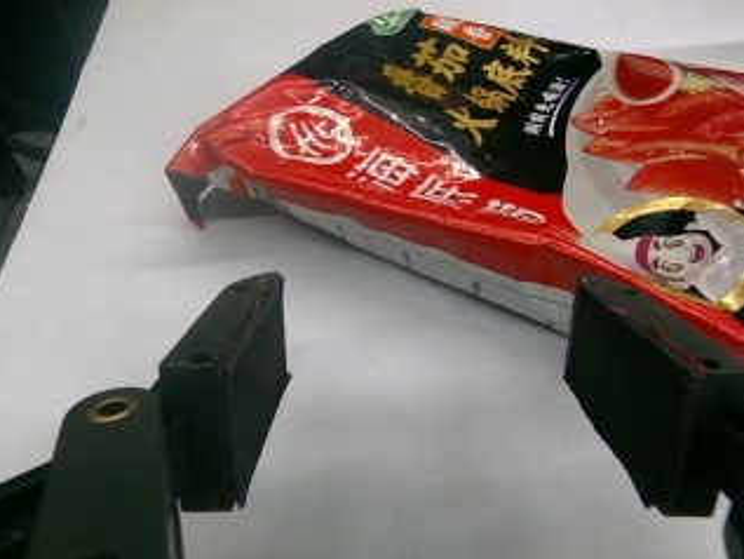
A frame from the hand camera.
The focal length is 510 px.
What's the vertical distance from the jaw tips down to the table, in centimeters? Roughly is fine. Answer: 3
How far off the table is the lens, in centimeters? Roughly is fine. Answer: 12
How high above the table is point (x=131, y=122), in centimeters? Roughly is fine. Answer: 0
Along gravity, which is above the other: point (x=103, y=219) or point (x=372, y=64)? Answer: point (x=372, y=64)
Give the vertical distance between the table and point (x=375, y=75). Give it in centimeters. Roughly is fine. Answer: 3
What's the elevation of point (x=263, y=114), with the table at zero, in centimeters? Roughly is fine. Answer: 3
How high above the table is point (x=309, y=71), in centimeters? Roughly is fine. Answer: 3
